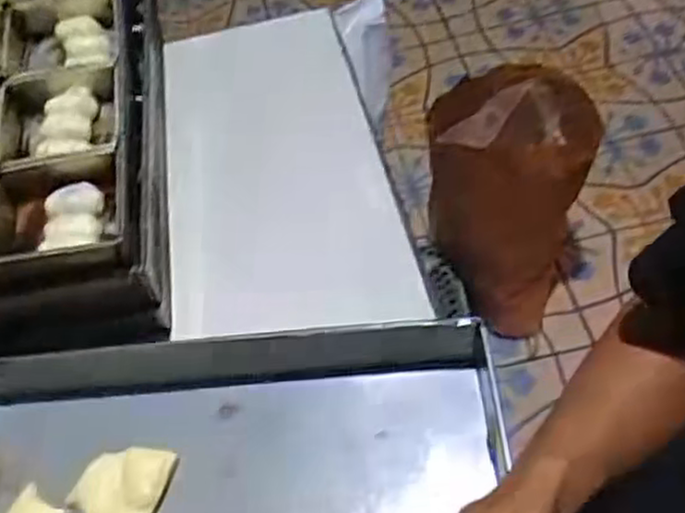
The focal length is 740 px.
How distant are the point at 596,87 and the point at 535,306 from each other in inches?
29.21

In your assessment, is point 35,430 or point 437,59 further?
point 437,59

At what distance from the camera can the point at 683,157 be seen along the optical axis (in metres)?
1.807

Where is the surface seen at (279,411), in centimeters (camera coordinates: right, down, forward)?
(-5.2, 12.6, 60.9)

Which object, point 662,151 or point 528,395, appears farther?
point 662,151

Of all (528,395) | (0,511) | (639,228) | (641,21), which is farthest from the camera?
(641,21)

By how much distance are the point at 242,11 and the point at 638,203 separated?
1.503 meters

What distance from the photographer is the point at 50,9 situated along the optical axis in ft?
2.306

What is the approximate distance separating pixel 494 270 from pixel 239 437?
1035 mm

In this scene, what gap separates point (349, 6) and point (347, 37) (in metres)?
0.068

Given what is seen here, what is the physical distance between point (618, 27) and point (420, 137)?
678mm

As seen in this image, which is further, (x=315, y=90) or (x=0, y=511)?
(x=315, y=90)

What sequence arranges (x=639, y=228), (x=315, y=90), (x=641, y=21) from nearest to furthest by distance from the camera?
(x=315, y=90) < (x=639, y=228) < (x=641, y=21)

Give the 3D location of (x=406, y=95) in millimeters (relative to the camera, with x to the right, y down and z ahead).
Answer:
(177, -446, 2037)

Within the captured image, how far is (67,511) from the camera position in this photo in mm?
568

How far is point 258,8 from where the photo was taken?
99.63 inches

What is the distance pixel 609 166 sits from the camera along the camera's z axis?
1.800 meters

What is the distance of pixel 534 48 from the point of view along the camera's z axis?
2053 mm

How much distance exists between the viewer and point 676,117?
188.1 centimetres

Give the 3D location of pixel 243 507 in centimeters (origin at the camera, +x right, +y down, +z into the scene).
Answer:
(-7.7, 19.4, 57.9)

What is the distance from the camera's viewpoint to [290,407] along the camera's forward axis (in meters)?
0.610

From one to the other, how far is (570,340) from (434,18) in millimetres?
1099

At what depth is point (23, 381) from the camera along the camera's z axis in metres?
0.614
